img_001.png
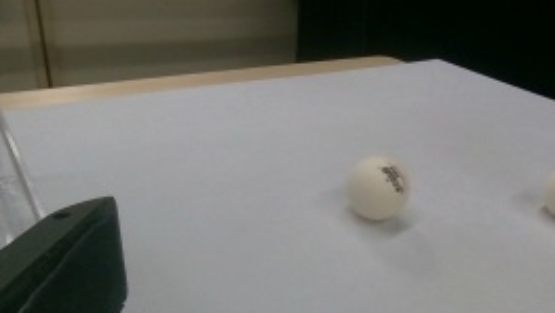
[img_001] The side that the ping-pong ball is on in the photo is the right.
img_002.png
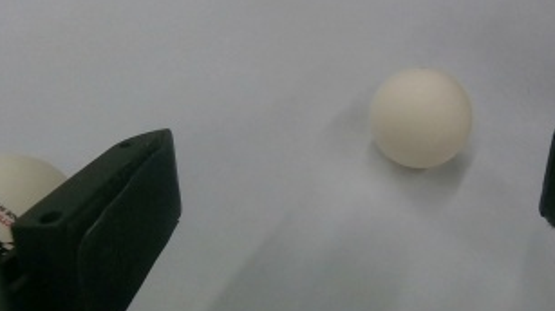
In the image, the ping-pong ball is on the right.
